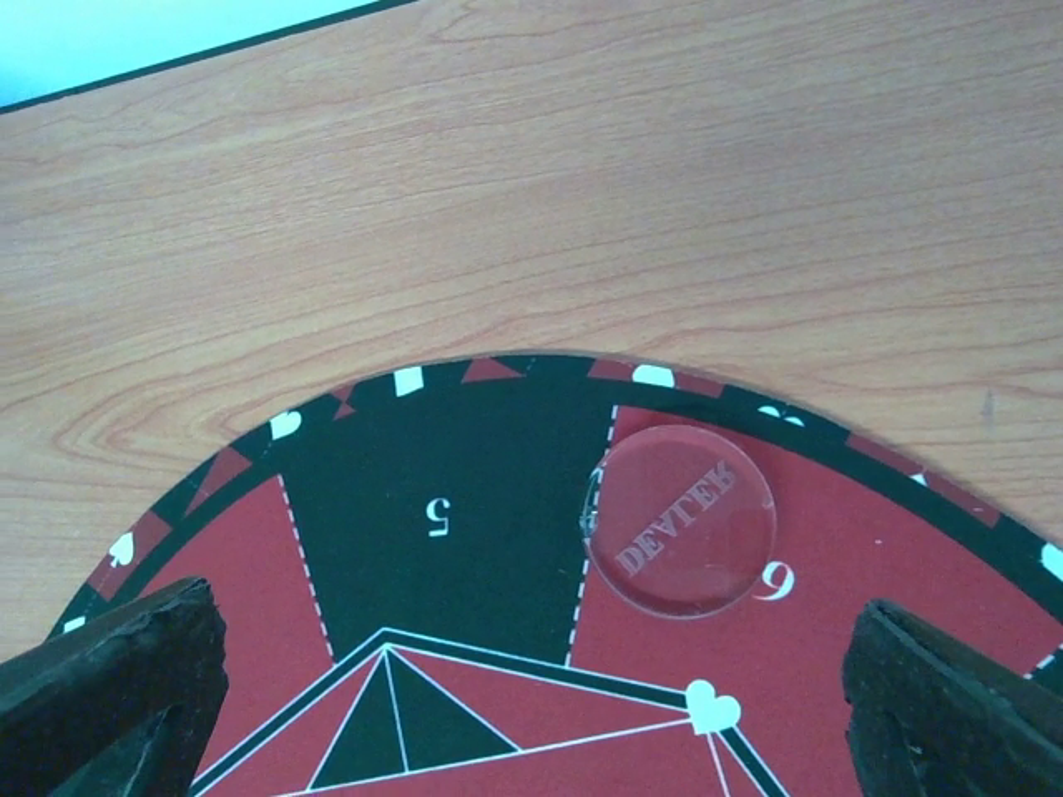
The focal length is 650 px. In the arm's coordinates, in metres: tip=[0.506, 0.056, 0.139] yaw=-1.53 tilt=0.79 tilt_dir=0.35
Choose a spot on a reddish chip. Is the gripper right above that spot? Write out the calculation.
Reddish chip: at (681, 538)
Going straight down, the gripper lands at: (655, 590)
Gap right in the image ≈ 0.009 m
Gap up in the image ≈ 0.016 m
Image right, in the arm's axes = (cos(yaw), sin(yaw)) = (cos(-1.53), sin(-1.53)) = (0.041, -0.999)
Image up, in the arm's axes = (-sin(yaw), cos(yaw)) = (0.999, 0.041)
Move = gap right · image right + gap up · image up = 0.009 · (0.041, -0.999) + 0.016 · (0.999, 0.041) = (0.016, -0.008) m
Goal = tip + move = (0.506, 0.056) + (0.016, -0.008) = (0.522, 0.048) m
Length of the move = √(0.016² + (-0.008)²) = 0.018 m
Lined up (within 0.02 m)? 0.018 < 0.02, so yes
